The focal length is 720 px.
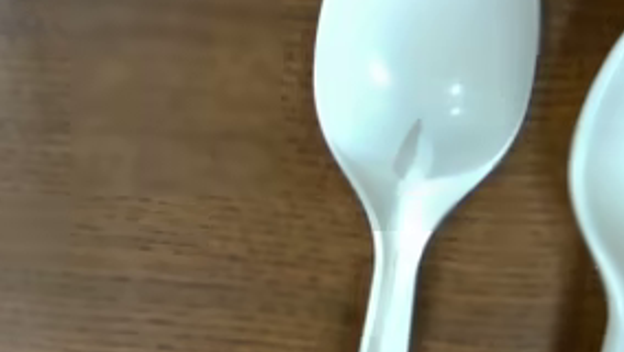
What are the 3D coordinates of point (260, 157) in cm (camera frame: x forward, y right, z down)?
(13.1, -0.9, -0.3)

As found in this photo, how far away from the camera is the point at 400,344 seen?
0.14m

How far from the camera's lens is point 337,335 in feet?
0.45

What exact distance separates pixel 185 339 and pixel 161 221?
0.079 feet

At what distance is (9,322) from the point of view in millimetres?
143

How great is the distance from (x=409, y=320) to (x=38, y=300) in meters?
0.07

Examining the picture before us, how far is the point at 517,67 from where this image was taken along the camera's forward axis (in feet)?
0.39

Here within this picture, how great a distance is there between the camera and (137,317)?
140 mm

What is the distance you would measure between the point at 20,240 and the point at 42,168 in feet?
0.05

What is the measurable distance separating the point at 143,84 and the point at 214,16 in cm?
1.8

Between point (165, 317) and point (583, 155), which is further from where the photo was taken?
point (165, 317)

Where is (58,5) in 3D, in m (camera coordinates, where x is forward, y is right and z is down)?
(0.128, -0.045, -0.030)

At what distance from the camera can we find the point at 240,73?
127 millimetres

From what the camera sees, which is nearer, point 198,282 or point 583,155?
point 583,155

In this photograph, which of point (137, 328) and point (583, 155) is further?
point (137, 328)

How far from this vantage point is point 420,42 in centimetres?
11.7

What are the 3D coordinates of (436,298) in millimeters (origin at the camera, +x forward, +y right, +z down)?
(133, 23, 23)

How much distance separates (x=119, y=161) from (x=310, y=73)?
3.9cm

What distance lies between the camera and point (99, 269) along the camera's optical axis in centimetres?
13.8

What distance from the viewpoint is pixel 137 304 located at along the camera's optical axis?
13.9cm

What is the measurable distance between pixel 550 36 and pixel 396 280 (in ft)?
0.17
